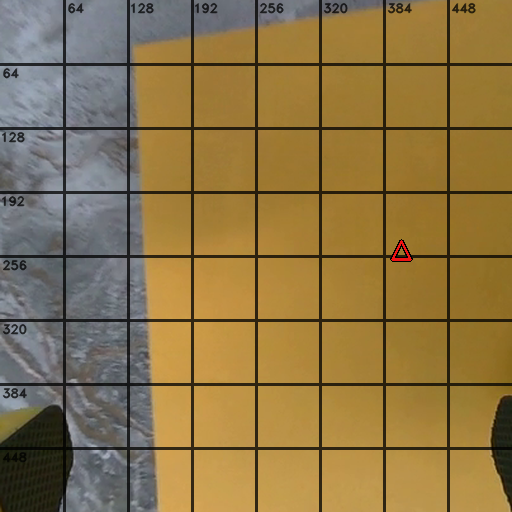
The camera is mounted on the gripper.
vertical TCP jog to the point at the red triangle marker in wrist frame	24mm up
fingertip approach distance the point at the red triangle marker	27mm
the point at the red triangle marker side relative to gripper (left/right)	right
